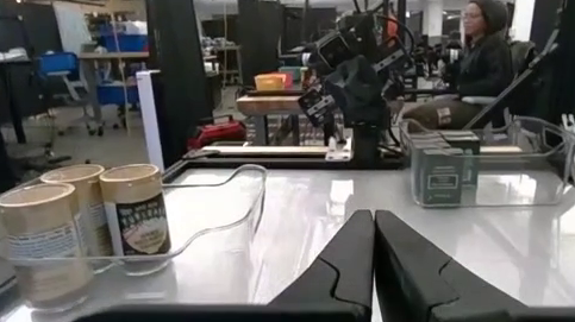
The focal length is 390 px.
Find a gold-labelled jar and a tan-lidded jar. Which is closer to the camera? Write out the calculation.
Gold-labelled jar: pixel (130, 182), depth ≈ 39.4 cm
Tan-lidded jar: pixel (41, 206), depth ≈ 33.9 cm
Comparison: 33.9 < 39.4
Closer to the camera: tan-lidded jar
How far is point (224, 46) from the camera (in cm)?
440.9
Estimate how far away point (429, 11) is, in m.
4.427
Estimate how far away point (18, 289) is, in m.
0.393
